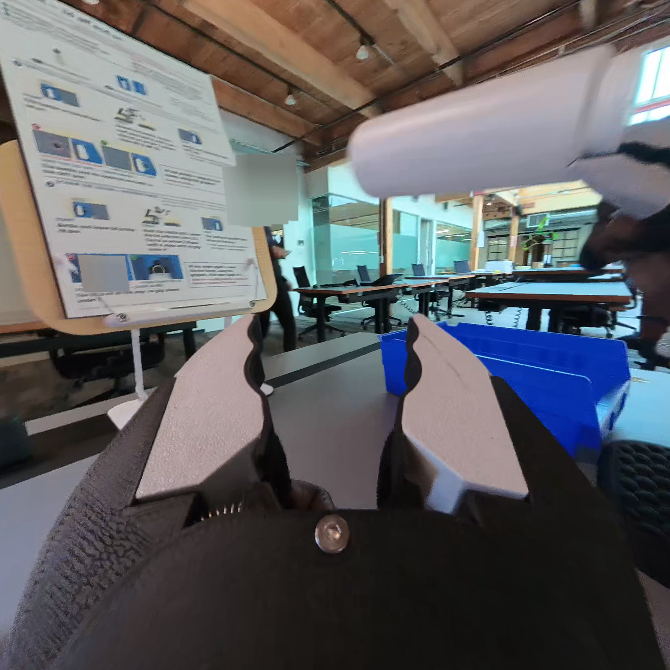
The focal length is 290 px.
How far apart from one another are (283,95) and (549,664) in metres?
5.513

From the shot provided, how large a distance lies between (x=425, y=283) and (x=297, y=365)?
3.414 meters

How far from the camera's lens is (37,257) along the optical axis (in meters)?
0.329

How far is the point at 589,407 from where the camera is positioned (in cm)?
28.1

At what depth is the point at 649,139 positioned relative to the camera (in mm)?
172

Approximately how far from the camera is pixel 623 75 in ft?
0.506

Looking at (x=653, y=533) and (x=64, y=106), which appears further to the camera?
(x=64, y=106)

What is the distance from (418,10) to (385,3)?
13.73 inches

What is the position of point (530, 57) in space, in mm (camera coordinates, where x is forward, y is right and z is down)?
(3314, 2249, -3175)

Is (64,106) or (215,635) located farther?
(64,106)

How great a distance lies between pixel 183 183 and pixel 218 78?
15.678 ft

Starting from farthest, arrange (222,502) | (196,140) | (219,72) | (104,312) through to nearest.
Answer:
(219,72)
(196,140)
(104,312)
(222,502)

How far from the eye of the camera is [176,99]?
48.2 cm

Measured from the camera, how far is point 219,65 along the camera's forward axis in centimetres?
359.0

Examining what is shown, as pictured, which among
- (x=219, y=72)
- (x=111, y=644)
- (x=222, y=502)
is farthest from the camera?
(x=219, y=72)

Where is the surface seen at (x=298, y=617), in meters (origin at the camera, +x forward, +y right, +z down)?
(0.040, -0.005, 0.040)

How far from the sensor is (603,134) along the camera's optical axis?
16.8 cm

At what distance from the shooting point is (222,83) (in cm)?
387.0

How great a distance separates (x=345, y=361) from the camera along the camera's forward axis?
69.3cm

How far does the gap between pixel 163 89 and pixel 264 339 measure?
364.6 cm

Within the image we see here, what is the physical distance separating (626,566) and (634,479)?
314 mm

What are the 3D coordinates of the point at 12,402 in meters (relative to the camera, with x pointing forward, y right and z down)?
(2.208, -2.478, 0.524)

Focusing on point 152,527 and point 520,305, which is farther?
point 520,305
